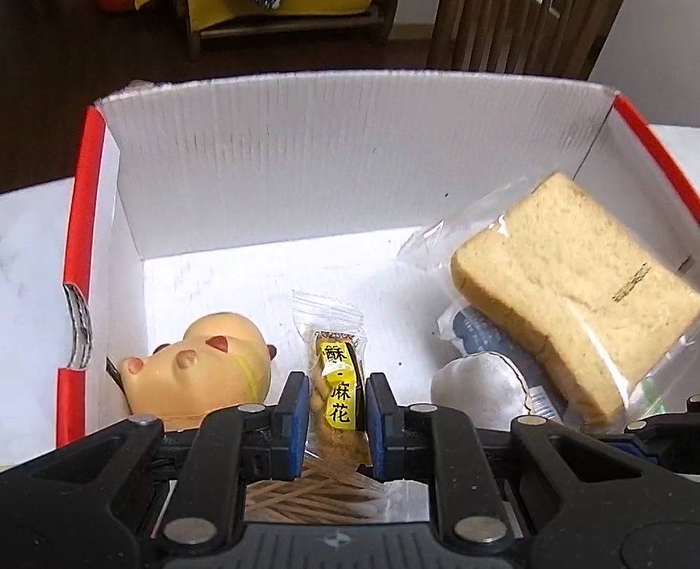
Estimate the real-world distance between the fried-dough-twist snack packet at column 334, row 388 and the red-edged white cardboard box at column 268, row 156. I need it in centimetres. Just the number. 12.8
Now find how far the surface at column 394, row 1 is from the surface at column 605, row 314. I need it in centimetres. Just the number. 180.2
ok so the fried-dough-twist snack packet at column 334, row 388 and the surface at column 697, row 332, which one is further away from the camera in this shot surface at column 697, row 332
For this image, determine the depth of the surface at column 153, row 110. I need it in centimetres. Just the number. 19.0
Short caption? Gripper at a snack packet in a box
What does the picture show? A black gripper has its jaws around a small snack packet in a white cardboard box with red edges, which also holds a bagged slice of bread, a cream-coloured toy-like figure and a few other items.
